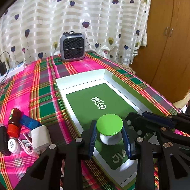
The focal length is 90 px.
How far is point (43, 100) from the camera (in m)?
0.179
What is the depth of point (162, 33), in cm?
57.5
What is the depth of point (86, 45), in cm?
63.9
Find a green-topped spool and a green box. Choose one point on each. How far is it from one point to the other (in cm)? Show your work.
Green-topped spool: at (109, 127), depth ≈ 10.3 cm
Green box: at (82, 76), depth ≈ 22.5 cm
Offset across the image ≈ 11.7 cm
Depth offset = 22.5 - 10.3 = 12.2 cm
Straight-line distance = √(offset across the image² + depth offset²) = √(11.7² + 12.2²) = 16.9 cm
